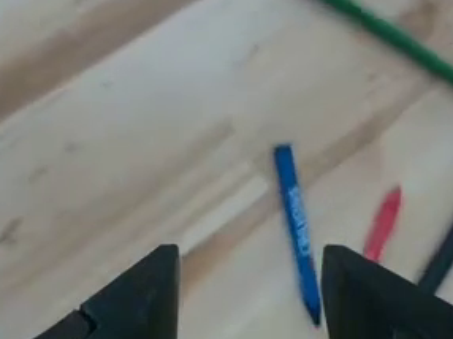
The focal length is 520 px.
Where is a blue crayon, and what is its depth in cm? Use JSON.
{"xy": [296, 228], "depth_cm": 24.2}
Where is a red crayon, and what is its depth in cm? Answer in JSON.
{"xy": [384, 222], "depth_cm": 25.9}
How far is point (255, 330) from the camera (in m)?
0.24
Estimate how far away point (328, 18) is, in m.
0.24
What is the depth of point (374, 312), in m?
0.08
